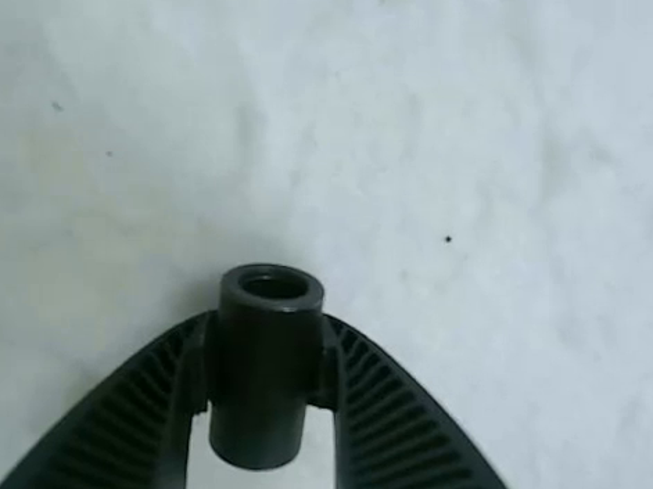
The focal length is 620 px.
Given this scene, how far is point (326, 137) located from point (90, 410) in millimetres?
70

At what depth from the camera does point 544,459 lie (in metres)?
0.156

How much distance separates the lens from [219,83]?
0.126 meters

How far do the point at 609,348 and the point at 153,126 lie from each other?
0.116 metres

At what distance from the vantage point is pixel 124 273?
0.432 ft

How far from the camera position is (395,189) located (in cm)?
13.6

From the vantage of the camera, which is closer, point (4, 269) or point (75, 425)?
point (75, 425)

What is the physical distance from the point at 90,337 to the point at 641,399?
0.131m

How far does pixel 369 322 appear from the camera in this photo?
0.465 feet

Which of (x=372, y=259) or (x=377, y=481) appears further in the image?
(x=372, y=259)

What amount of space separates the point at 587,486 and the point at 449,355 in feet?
0.172

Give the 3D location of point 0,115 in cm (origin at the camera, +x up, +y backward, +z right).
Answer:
(2.5, -12.2, -6.4)

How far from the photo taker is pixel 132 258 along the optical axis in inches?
5.16

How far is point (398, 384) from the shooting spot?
0.348 ft

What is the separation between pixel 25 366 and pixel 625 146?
0.139 meters

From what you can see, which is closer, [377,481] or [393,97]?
[377,481]

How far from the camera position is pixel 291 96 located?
0.128 metres

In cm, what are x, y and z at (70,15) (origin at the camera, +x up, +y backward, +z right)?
(4.4, -11.9, -4.9)

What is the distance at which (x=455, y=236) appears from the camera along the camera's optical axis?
0.140m

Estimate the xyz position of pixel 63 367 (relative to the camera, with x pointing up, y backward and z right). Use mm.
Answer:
(-27, -135, -58)
